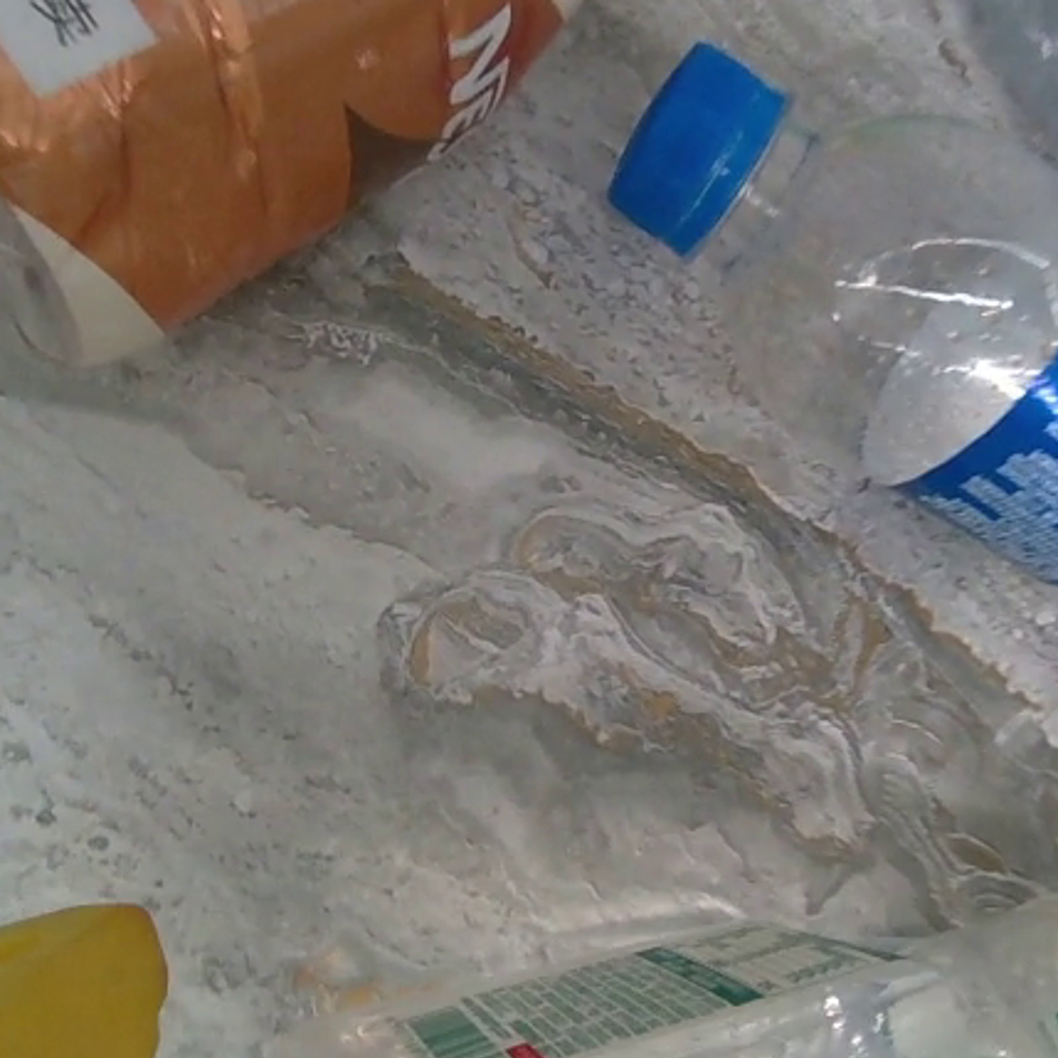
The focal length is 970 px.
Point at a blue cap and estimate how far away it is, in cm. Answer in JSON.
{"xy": [706, 129], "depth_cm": 15.1}
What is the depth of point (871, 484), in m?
0.203
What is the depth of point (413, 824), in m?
0.161
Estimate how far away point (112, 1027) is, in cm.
8.6
